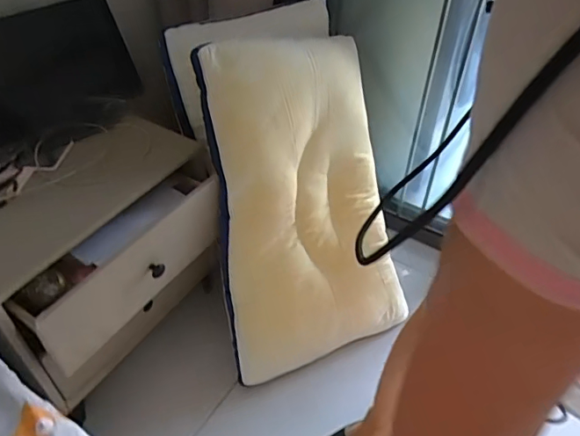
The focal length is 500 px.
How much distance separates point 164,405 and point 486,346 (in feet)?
2.745

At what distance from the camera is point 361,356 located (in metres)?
1.082

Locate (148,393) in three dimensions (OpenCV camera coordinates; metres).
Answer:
(-0.279, 0.345, 0.974)

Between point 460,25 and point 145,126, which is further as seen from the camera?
point 460,25

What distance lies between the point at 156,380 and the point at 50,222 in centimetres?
40.0

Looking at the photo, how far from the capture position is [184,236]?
0.859 m

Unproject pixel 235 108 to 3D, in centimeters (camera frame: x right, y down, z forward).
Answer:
(-9.5, -19.0, 85.8)

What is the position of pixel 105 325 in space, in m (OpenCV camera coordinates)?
(-0.289, 0.168, 0.775)

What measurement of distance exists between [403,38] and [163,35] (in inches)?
22.82

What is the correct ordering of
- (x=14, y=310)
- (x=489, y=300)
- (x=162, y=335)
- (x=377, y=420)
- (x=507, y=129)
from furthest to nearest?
(x=162, y=335) → (x=377, y=420) → (x=14, y=310) → (x=489, y=300) → (x=507, y=129)

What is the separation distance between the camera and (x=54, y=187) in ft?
2.714

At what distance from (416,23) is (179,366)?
3.081ft

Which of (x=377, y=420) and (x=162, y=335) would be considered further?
(x=162, y=335)

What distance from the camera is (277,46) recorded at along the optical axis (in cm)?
92.6

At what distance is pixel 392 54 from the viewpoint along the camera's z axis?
117.6 centimetres

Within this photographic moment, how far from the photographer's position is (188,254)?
34.90 inches

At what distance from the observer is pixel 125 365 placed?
98.9cm

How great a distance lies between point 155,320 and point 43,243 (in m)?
0.345

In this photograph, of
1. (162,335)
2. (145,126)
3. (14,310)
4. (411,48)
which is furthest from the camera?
(411,48)

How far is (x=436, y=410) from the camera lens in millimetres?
271

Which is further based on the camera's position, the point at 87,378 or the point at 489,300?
the point at 87,378

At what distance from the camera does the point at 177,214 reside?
83.4cm

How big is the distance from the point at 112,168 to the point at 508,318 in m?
0.760
